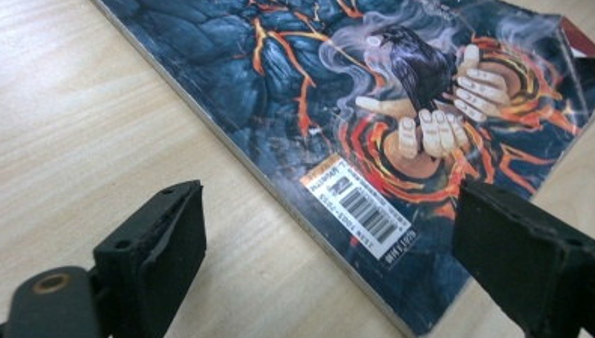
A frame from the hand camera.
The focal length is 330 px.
Q1. Work out how far point (119, 302) is from the camera's viewpoint.
A1. 6.3 centimetres

Q2. Need the camera-distance difference: point (342, 29) minus point (244, 189).
A2. 6.0 centimetres

Q3. What's the 3D distance point (244, 189) to point (119, 302)?
A3. 7.7 centimetres

Q4. What is the distance between the camera and point (413, 255)?
A4. 12.9 centimetres

Q5. Measure point (277, 187) to point (413, 255), straight line.
A5. 6.1 centimetres

Q6. Does point (277, 187) sit beyond the 20 centimetres mark from the camera? Return a boolean.
A6. False

Q7. Depth estimate for point (485, 302), please.
A7. 12.4 centimetres

